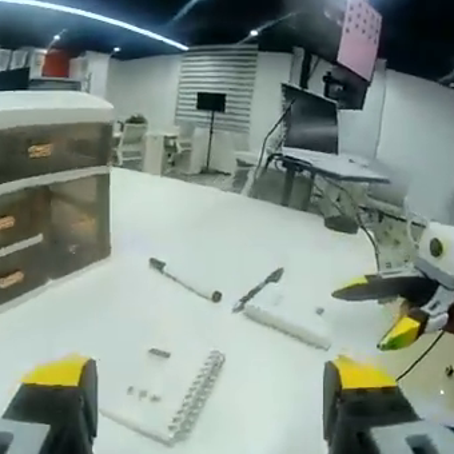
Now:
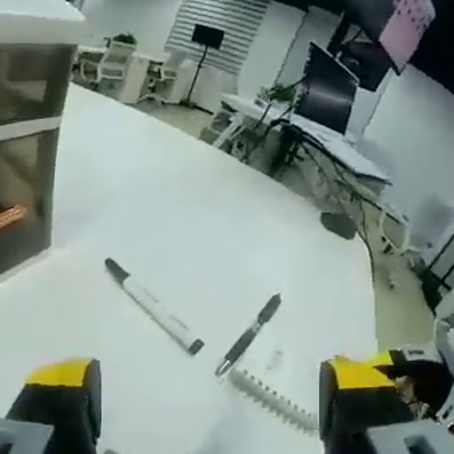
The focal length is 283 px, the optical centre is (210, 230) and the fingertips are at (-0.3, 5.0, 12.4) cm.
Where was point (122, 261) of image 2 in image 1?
[160, 258]
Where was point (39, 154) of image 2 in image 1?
[98, 189]
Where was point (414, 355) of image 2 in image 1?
[390, 275]
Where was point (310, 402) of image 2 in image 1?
[309, 324]
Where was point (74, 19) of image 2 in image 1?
[108, 107]
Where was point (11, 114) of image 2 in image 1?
[83, 163]
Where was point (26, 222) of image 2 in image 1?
[94, 235]
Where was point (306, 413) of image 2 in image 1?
[304, 329]
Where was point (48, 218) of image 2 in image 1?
[108, 234]
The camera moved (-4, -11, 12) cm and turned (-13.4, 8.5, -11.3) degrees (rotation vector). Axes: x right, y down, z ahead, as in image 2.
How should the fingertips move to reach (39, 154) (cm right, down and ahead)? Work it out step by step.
In image 1: (98, 189)
Lens distortion: noticeable, but triangulation still works here
Corrected for the turn = (98, 189) rotated by (13.4, -8.5, 11.3) degrees = (54, 82)
Disparity in y = 82 - 154 = -72 px
Pixels from centre = 82 - 230 = -148 px
Depth = (focal length * move down - pixels from centre * move ahead) / disparity = (283 * (-11) - (-148) * 12) / (-72) = (-3113 - (-1776)) / (-72) = -1337 / (-72) = 18.6 cm
Right of the camera ≈ -13.5 cm
Down from the camera ≈ -6.0 cm
Offset = (right, down, depth) - fingertips = (-13.5, -6.0, 18.6) - (-0.3, 5.0, 12.4) = (-13.2, -11.0, 6.2) cm
Between the fingers? no
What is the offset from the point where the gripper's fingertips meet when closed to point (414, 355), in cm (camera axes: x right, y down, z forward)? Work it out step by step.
In image 1: (390, 275)
Lens distortion: too large to triangulate
Estimated depth ≈ 22.6 cm
Right of the camera ≈ 22.3 cm
Down from the camera ≈ 13.6 cm
Offset = (right, down, depth) - fingertips = (22.3, 13.6, 22.6) - (-0.3, 5.0, 12.4) = (22.6, 8.6, 10.2) cm
Between the fingers? no
